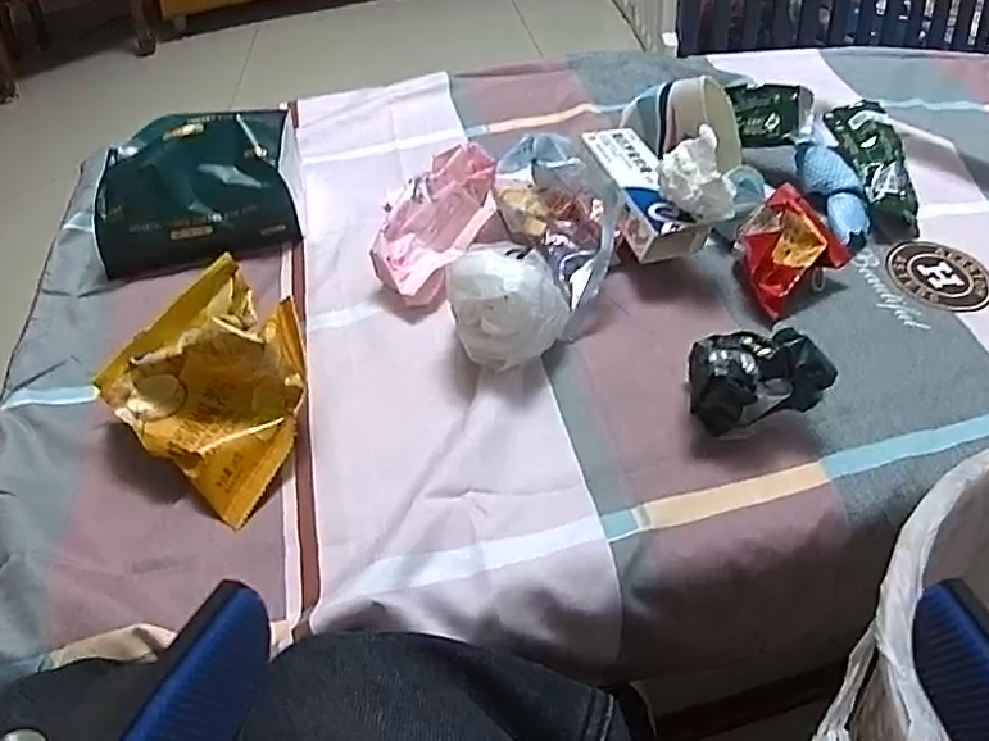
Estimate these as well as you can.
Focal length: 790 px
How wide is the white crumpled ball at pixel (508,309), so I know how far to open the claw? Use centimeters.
6.4 cm

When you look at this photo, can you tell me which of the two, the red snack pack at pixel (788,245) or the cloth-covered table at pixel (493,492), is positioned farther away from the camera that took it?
the red snack pack

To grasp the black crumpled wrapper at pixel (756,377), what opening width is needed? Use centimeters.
4.4 cm

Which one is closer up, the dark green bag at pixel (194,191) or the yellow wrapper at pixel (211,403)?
the yellow wrapper

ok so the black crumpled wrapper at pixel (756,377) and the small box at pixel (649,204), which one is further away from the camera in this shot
the small box

